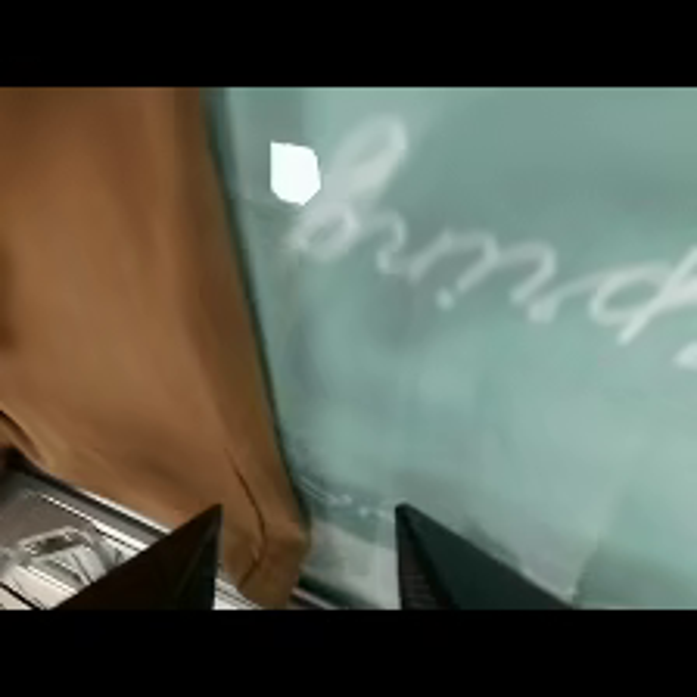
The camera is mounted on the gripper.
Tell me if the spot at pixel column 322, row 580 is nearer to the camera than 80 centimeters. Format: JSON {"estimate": true}
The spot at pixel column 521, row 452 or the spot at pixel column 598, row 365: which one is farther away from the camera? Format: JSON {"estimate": "spot at pixel column 521, row 452"}
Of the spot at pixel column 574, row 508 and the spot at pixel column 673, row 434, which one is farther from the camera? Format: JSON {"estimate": "spot at pixel column 574, row 508"}
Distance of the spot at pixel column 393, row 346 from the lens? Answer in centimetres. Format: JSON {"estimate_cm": 19.3}
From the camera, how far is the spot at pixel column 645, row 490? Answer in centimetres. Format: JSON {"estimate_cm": 18.6}
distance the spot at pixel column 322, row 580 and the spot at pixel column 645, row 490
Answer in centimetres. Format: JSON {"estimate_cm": 18.8}
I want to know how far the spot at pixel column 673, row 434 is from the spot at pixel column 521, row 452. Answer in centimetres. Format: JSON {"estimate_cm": 4.2}
